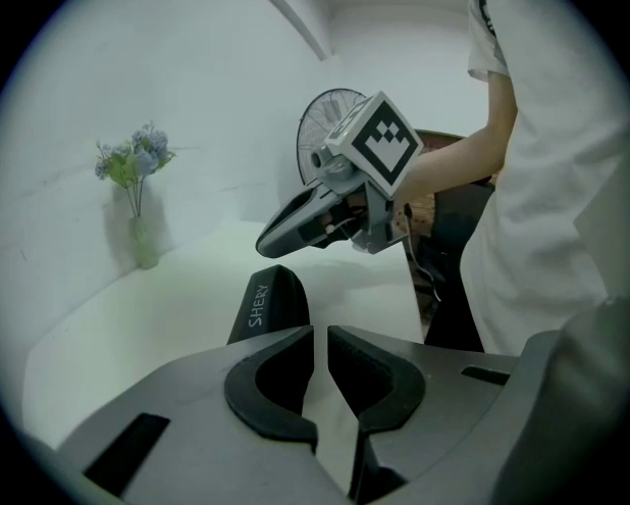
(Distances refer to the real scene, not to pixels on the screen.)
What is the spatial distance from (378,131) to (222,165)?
1.964 ft

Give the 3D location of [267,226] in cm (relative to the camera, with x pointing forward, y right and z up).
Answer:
(17.4, -5.5, 3.0)

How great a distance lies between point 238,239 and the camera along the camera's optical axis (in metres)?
0.427

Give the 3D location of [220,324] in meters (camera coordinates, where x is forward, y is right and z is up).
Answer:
(0.174, -0.123, -0.095)

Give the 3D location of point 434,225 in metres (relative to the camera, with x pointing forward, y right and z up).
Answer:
(1.006, 0.925, 0.203)

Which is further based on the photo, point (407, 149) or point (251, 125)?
point (251, 125)

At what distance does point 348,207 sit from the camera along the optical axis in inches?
5.77

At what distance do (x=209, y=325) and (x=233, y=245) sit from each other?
260 mm

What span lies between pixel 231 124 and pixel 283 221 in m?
0.632

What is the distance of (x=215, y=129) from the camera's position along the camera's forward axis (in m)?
0.406

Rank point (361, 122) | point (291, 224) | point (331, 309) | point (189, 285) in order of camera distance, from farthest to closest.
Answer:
1. point (189, 285)
2. point (331, 309)
3. point (291, 224)
4. point (361, 122)

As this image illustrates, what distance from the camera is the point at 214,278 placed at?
263 millimetres

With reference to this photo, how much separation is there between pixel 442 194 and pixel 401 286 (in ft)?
4.052

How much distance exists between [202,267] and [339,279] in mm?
289

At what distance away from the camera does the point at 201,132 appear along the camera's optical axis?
36.5cm

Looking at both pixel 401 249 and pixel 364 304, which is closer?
pixel 364 304

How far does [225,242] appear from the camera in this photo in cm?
40.8

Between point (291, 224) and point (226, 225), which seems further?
point (226, 225)

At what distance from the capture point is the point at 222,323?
176 mm

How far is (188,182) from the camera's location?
1.248 ft

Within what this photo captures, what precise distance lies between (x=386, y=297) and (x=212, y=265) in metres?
0.344

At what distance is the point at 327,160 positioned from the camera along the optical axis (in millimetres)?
149

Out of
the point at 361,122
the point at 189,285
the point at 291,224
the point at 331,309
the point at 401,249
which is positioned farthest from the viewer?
the point at 401,249
